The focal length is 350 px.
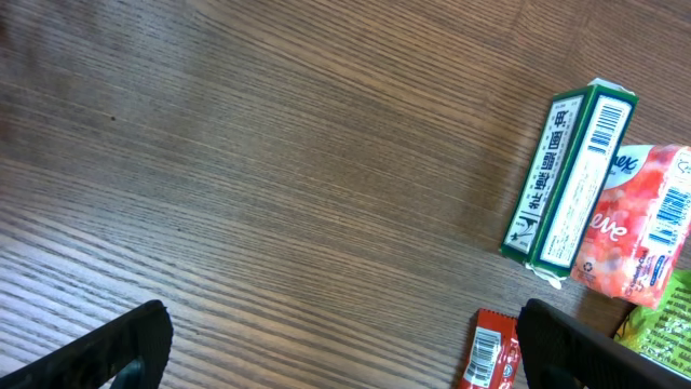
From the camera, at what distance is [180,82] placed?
0.179 metres

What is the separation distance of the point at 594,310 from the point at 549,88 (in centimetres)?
14.0

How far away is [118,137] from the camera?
0.589 feet

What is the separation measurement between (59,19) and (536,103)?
0.253 metres

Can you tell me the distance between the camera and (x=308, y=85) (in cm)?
18.5

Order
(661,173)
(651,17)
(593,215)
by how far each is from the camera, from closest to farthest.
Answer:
(661,173), (593,215), (651,17)

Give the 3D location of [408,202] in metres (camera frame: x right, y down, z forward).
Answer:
(0.035, 0.004, 0.197)

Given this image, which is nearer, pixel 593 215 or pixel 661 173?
pixel 661 173

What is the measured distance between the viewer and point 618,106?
0.165 metres

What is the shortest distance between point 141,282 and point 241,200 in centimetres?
7.0

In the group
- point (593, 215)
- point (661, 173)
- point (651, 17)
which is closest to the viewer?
point (661, 173)

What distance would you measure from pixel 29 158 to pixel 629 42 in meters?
0.333

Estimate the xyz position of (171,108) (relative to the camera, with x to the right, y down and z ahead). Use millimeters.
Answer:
(-91, -45, 180)

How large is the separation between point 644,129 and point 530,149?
72 millimetres

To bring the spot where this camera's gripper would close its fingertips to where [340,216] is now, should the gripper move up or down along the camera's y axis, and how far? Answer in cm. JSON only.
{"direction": "up", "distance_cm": 2.2}

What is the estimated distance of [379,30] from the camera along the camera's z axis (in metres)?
0.186

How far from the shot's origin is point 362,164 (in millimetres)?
193

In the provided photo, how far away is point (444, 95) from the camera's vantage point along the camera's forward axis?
0.632 feet

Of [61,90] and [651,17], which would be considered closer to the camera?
[61,90]

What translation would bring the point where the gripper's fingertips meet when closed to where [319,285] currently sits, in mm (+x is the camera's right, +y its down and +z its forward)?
(-14, 17, 102)

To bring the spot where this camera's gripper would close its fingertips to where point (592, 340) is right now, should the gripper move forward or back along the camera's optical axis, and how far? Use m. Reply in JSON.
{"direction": "back", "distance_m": 0.026}

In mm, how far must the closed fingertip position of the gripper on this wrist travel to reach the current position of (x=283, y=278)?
106

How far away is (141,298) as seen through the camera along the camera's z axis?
189mm

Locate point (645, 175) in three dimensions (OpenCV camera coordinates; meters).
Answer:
(0.138, -0.009, 0.160)

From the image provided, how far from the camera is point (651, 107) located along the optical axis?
0.673 ft

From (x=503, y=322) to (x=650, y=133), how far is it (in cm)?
14.3
